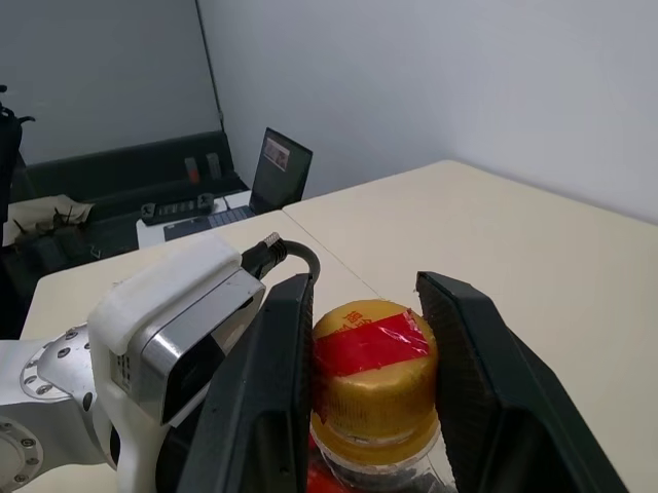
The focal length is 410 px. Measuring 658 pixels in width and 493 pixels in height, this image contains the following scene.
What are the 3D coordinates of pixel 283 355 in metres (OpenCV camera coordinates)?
(-0.007, 0.017, 0.065)

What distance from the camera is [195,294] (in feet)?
0.378

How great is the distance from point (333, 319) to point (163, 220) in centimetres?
102.5

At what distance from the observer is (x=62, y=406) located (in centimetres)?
16.6

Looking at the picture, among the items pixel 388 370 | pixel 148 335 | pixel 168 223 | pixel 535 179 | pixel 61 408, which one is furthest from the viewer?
pixel 168 223

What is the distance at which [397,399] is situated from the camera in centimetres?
7.4

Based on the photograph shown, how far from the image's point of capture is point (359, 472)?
95 millimetres

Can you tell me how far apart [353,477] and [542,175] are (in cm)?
69.2

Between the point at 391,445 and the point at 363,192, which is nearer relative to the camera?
the point at 391,445

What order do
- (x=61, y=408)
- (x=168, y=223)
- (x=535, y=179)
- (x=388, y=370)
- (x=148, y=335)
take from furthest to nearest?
1. (x=168, y=223)
2. (x=535, y=179)
3. (x=61, y=408)
4. (x=148, y=335)
5. (x=388, y=370)

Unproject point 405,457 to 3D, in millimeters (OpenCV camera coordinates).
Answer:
(17, 44, 85)

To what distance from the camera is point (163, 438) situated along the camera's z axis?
12.6 cm

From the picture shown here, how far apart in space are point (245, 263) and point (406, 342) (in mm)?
66

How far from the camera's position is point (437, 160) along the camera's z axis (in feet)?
2.846

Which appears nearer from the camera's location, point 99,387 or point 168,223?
point 99,387

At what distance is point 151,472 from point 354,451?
0.258ft

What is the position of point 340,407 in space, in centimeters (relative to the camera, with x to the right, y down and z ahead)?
(0.3, 3.0, 7.7)

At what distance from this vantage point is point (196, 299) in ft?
0.376

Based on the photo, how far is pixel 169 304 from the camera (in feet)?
0.361

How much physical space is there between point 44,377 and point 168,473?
0.282 ft

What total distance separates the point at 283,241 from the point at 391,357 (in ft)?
0.307

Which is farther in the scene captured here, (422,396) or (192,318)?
(192,318)

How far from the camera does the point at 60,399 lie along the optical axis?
0.166m
